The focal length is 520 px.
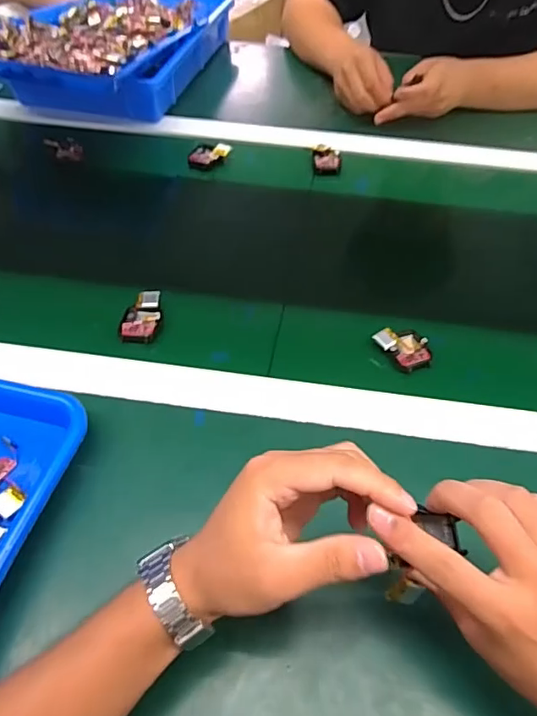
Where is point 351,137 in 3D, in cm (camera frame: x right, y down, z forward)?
(11.4, -29.9, 69.7)

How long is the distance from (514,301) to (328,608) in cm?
104.1

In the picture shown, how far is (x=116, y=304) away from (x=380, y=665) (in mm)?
405

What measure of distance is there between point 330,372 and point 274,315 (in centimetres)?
8.4

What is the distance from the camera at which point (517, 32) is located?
836 millimetres

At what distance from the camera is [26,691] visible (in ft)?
0.883

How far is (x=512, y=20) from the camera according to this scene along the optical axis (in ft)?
2.665

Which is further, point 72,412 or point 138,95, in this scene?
point 138,95

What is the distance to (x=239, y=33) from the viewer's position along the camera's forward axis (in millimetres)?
2084

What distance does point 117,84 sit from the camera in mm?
653

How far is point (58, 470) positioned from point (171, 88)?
567 millimetres

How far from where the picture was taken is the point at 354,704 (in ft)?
1.055

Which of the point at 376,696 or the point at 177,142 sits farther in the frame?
the point at 177,142

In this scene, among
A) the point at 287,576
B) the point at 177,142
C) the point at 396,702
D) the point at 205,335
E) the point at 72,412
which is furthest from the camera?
the point at 177,142

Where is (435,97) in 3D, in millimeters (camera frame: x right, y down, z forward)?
(231, -358, 698)

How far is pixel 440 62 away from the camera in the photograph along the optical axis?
0.701 metres

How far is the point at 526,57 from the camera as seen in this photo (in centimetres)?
71.7

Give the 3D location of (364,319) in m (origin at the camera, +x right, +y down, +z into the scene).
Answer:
(0.099, -0.039, 0.519)

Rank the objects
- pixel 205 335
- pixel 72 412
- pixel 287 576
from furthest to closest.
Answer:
pixel 205 335
pixel 72 412
pixel 287 576

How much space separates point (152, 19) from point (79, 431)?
2.034 ft

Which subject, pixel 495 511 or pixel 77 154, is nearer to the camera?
pixel 495 511

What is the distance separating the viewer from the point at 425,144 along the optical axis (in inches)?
27.79

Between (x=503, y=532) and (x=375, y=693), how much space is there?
15.5cm
